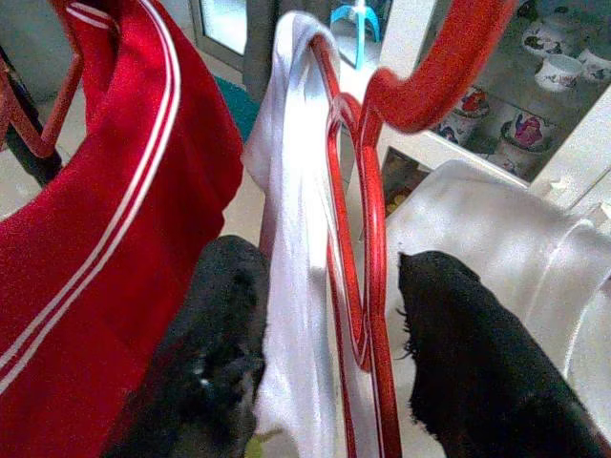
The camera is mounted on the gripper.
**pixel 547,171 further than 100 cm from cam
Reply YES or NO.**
NO

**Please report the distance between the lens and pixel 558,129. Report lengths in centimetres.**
62.2

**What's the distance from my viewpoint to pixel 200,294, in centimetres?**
7.2

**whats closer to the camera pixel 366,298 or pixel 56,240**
pixel 366,298

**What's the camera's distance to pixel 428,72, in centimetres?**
6.8

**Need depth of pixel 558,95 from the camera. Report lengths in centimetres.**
61.5

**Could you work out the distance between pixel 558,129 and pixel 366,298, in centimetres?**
67.4

